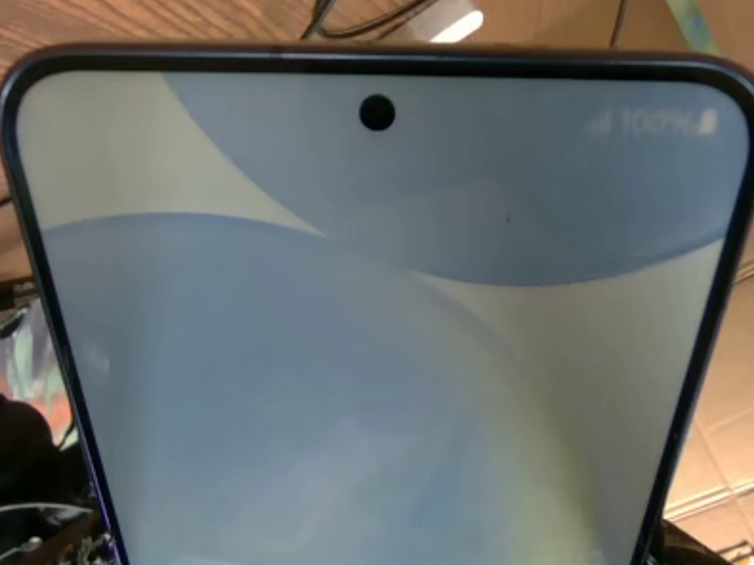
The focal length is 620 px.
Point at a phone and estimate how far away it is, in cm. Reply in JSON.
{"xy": [384, 249], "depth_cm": 6.5}
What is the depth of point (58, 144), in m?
0.062
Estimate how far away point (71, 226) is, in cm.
6.5
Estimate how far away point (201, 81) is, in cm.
5.9
